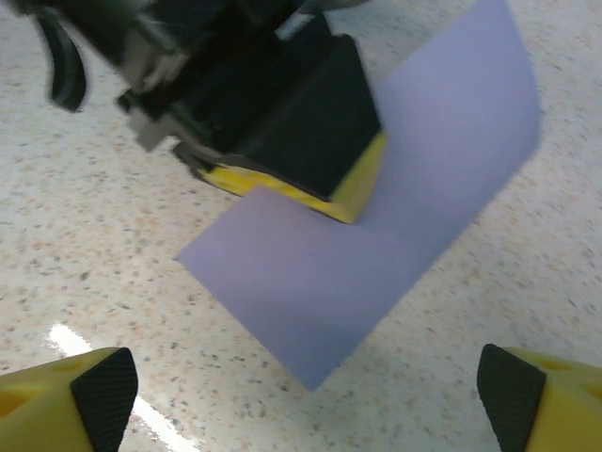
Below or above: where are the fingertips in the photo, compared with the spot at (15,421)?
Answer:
Above.
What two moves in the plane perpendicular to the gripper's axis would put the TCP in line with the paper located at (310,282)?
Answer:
0.003 m right, then 0.035 m down.
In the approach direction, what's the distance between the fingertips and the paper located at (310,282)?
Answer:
0.089 m forward.
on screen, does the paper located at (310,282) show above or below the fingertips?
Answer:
Above.
